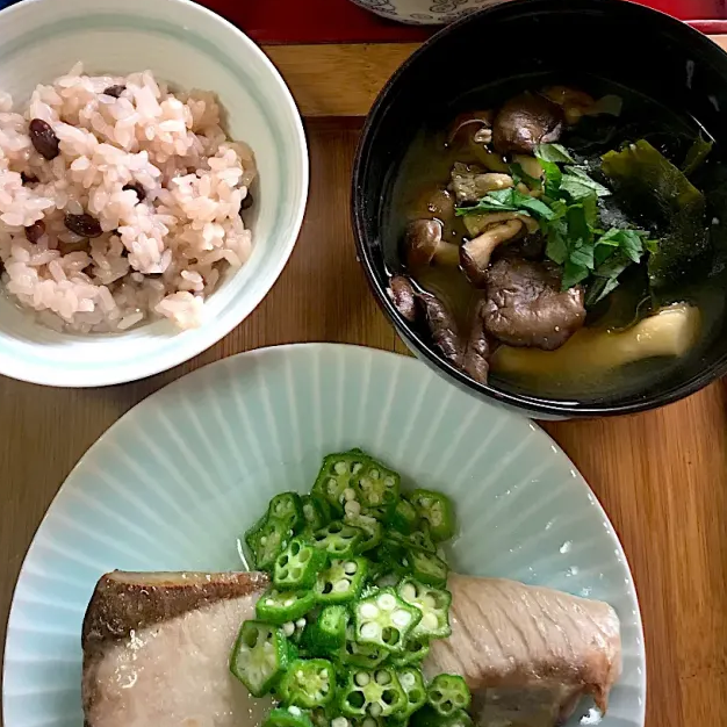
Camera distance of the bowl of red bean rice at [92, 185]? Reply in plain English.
The range from the camera to the bowl of red bean rice at [92, 185] is 0.415 metres.
